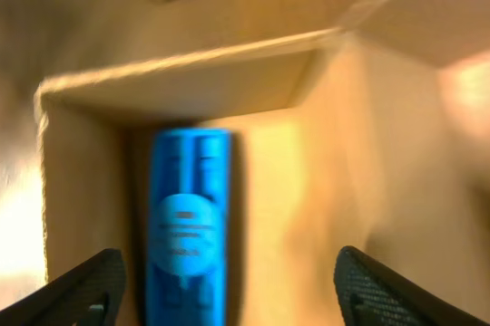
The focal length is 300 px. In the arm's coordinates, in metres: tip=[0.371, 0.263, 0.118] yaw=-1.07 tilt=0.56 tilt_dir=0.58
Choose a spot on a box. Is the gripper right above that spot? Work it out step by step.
Box: pixel (308, 134)
Spot straight below the gripper: (235, 230)
Offset right in the picture ≈ 0.054 m
Offset up in the picture ≈ 0.071 m
Picture right, in the arm's axes = (cos(yaw), sin(yaw)) = (cos(-1.07), sin(-1.07)) = (0.480, -0.877)
Picture up, in the arm's axes = (-sin(yaw), cos(yaw)) = (0.877, 0.480)
Move = offset right × picture right + offset up × picture up = 0.054 × (0.480, -0.877) + 0.071 × (0.877, 0.480) = (0.088, -0.013) m
Goal = tip + move = (0.371, 0.263) + (0.088, -0.013) = (0.459, 0.250) m
Distance to move = √(0.088² + (-0.013)²) = 0.089 m
Lined up (within 0.02 m)? 0.089 ≥ 0.02, so no
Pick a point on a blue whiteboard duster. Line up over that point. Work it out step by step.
Blue whiteboard duster: pixel (190, 164)
Spot straight below the gripper: (235, 230)
Offset right in the picture ≈ -0.031 m
Offset up in the picture ≈ 0.047 m
Picture right, in the arm's axes = (cos(yaw), sin(yaw)) = (cos(-1.07), sin(-1.07)) = (0.480, -0.877)
Picture up, in the arm's axes = (-sin(yaw), cos(yaw)) = (0.877, 0.480)
Move = offset right × picture right + offset up × picture up = -0.031 × (0.480, -0.877) + 0.047 × (0.877, 0.480) = (0.026, 0.050) m
Goal = tip + move = (0.371, 0.263) + (0.026, 0.050) = (0.397, 0.313) m
Distance to move = √(0.026² + 0.050²) = 0.056 m
Lined up before moving (within 0.02 m)? 0.056 ≥ 0.02, so no
